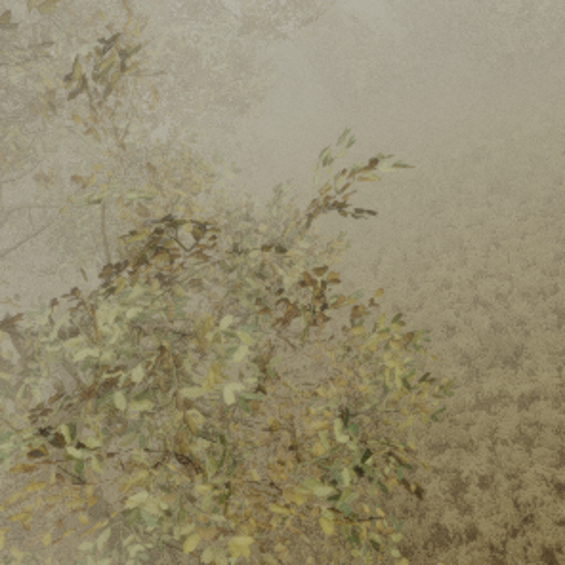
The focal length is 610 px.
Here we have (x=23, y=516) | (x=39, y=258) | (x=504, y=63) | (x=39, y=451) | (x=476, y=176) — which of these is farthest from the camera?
(x=504, y=63)

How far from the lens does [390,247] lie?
62.9 ft

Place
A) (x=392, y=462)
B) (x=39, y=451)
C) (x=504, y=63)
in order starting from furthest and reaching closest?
(x=504, y=63) → (x=392, y=462) → (x=39, y=451)

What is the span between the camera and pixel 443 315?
16.2 meters

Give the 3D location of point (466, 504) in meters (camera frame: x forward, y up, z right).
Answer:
(12.31, -4.19, 3.50)

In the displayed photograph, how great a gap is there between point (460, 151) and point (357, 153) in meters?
4.67

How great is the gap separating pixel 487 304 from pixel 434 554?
6978 millimetres

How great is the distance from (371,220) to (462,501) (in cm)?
1069

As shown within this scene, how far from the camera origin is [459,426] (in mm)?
13156

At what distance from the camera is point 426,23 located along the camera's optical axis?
2771cm

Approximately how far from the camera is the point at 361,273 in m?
18.5

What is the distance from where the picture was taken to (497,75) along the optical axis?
86.4 feet

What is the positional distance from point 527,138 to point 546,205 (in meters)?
4.30

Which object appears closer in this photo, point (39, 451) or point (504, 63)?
point (39, 451)

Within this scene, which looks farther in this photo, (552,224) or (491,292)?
(552,224)

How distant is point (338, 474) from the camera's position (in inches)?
220

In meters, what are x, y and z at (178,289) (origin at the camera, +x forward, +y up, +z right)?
(5.99, -0.04, -1.03)

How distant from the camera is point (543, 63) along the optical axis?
2552 centimetres

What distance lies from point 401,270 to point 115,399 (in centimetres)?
1246

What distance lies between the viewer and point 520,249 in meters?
17.6

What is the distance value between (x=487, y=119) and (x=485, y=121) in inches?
14.4

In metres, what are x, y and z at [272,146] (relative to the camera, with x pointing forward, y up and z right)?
(28.78, 6.64, -0.53)

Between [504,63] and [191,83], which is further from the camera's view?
[504,63]
